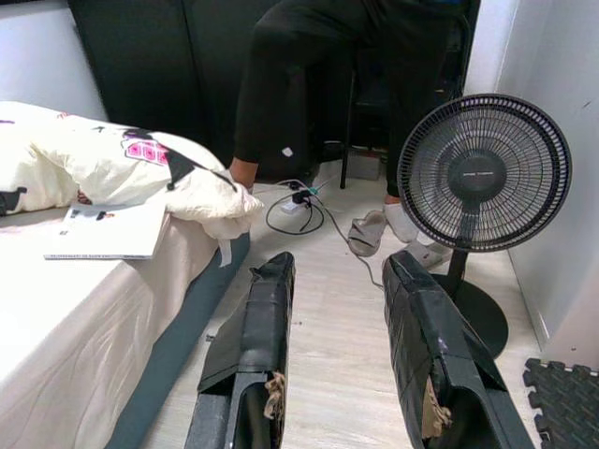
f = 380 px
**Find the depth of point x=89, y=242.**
around 72.5 centimetres

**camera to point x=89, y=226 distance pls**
around 75.8 centimetres

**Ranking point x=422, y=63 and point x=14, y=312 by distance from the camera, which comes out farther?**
point x=422, y=63

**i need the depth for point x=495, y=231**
around 82.3 centimetres

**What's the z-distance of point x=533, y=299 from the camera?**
around 103.2 centimetres

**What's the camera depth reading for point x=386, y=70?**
around 109.7 centimetres

